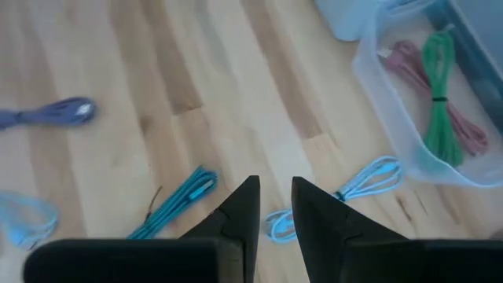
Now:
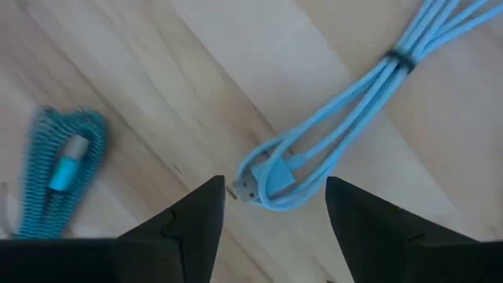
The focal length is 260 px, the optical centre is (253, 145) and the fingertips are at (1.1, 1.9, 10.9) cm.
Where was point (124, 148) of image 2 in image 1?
[222, 189]
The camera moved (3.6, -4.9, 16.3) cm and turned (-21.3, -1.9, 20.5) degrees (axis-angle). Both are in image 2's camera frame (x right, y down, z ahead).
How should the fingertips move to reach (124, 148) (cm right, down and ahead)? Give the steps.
In image 1: (222, 189)
Lens distortion: small
Corrected for the turn = (222, 189) rotated by (21.3, 1.9, -20.5) degrees = (231, 100)
Disparity in x = 231 - 124 = 107 px
Pixels from centre = 231 - 253 = -22 px
Depth = (focal length * move right - pixels from centre * move ahead) / disparity = (260 * 3.6 - (-22) * 16.3) / 107 = (936 - (-358.6)) / 107 = 1294.6 / 107 = 12.1 cm
Right of the camera = (x - centre x) * depth / focal length = (124 - 253) * 12.1 / 260 = -6.0 cm
Down from the camera = (y - centre y) * depth / focal length = (148 - 145) * 12.1 / 260 = 0.1 cm
Offset = (right, down, depth) - fingertips = (-6.0, 0.1, 12.1) - (1.1, 1.9, 10.9) = (-7.1, -1.8, 1.2) cm
Would the fingertips close on that exact spot? no
